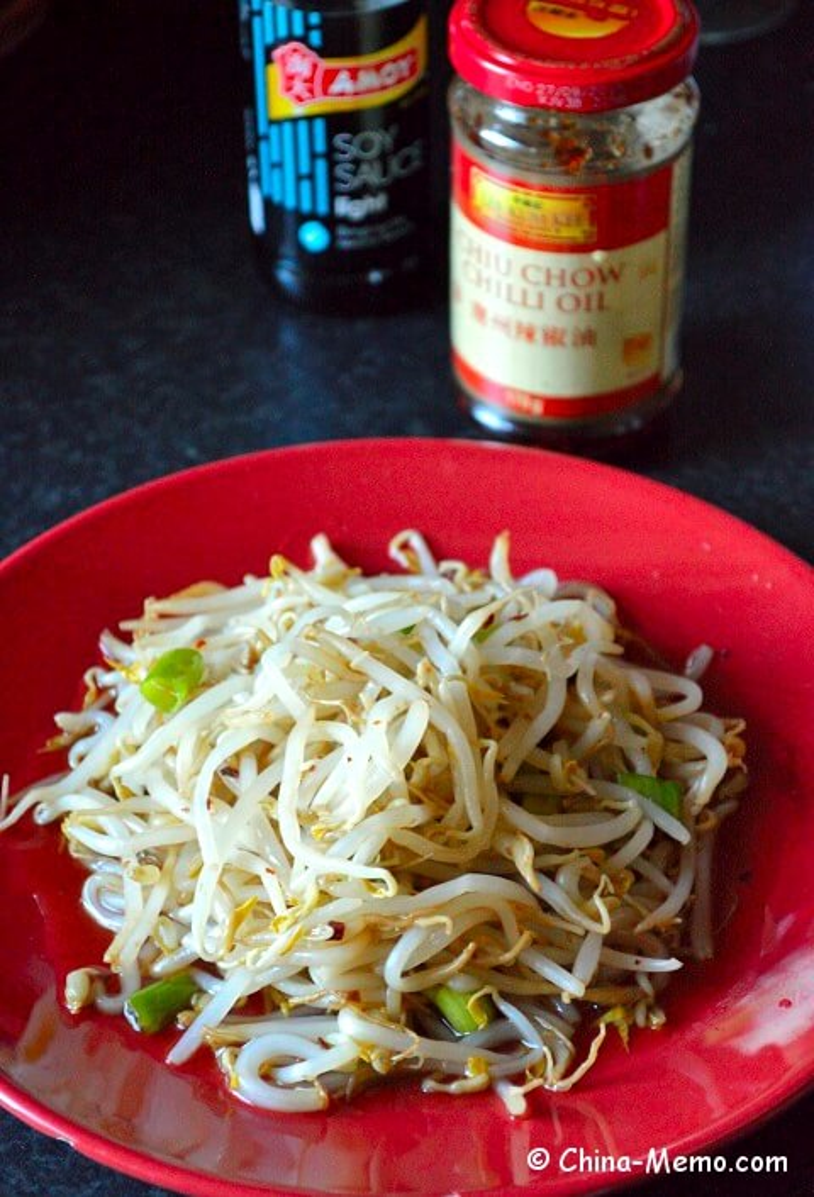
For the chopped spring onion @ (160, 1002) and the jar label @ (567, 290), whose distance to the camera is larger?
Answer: The jar label
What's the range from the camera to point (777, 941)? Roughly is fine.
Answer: 61 centimeters
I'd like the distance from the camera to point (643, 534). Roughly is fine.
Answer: 70 centimeters
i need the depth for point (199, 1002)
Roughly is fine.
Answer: 61 centimeters
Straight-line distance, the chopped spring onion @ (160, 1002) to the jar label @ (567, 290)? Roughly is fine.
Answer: 22 centimeters
